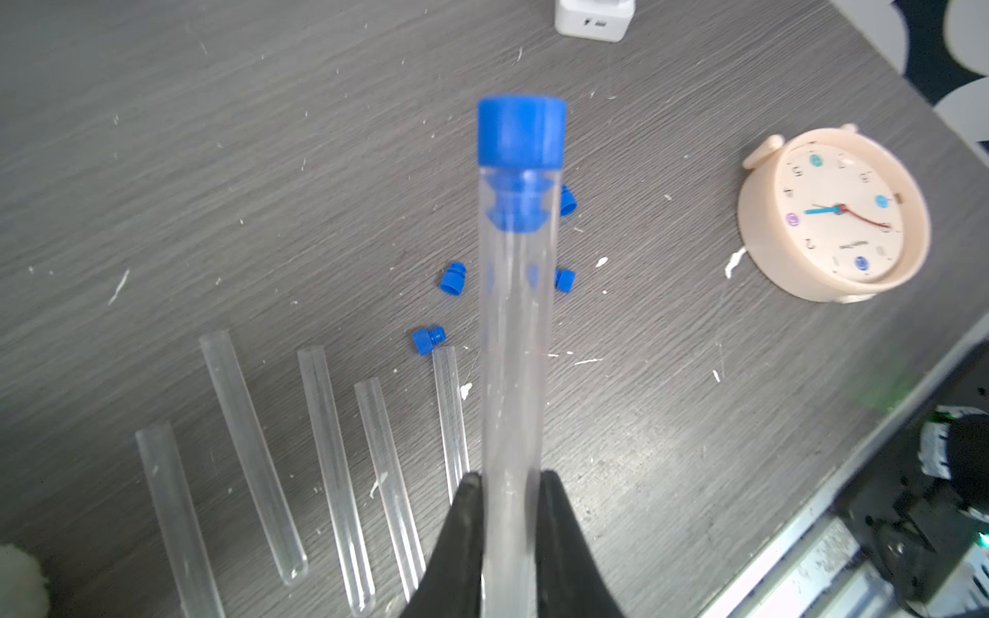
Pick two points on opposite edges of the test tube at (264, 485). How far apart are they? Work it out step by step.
Actual size ≈ 15.5 cm
Opposite edges: (211, 333), (298, 581)
Size in pixels = √((298 - 211)² + (581 - 333)²) = 263 px
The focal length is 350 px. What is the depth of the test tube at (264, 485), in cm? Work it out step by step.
Depth = focal length · actual size / size in pixels = 350 · 15.5 / 263 = 20.6 cm
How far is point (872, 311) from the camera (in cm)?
28.1
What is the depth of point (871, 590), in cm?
23.1
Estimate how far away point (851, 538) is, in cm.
23.8
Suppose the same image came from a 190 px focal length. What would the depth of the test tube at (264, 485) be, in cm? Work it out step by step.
Depth = focal length · actual size / size in pixels = 190 · 15.5 / 263 = 11.2 cm
